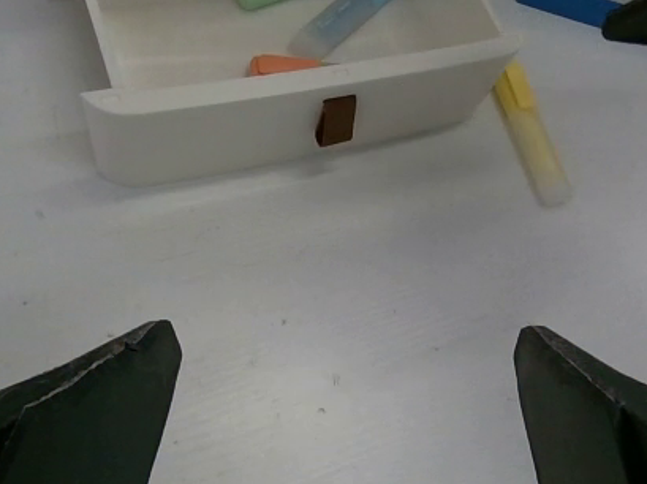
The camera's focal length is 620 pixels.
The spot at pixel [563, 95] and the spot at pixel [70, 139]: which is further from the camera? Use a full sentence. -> In this photo, of the spot at pixel [563, 95] and the spot at pixel [70, 139], the more distant one is the spot at pixel [563, 95].
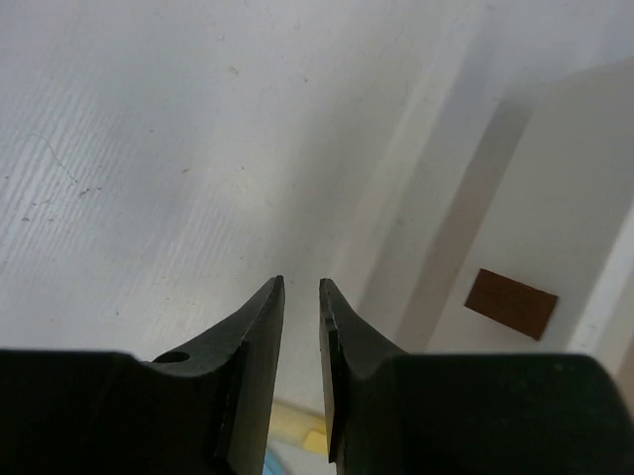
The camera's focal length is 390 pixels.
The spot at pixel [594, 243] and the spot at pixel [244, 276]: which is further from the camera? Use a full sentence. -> In this photo, of the spot at pixel [594, 243] and the spot at pixel [244, 276], the more distant one is the spot at pixel [244, 276].
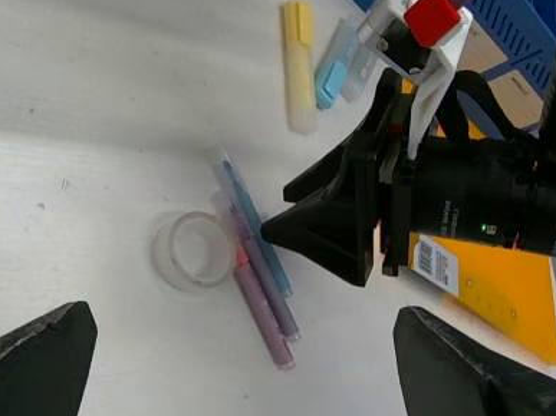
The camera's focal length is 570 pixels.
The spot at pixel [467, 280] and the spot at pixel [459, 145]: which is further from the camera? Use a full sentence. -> In this photo, of the spot at pixel [467, 280] and the spot at pixel [459, 145], the more distant one is the spot at pixel [467, 280].
